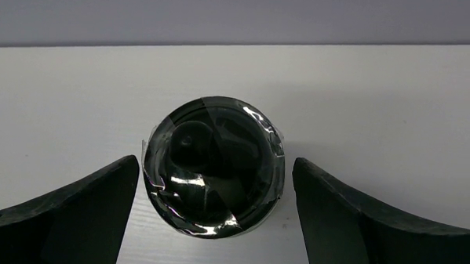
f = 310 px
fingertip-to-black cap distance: 3.5 centimetres
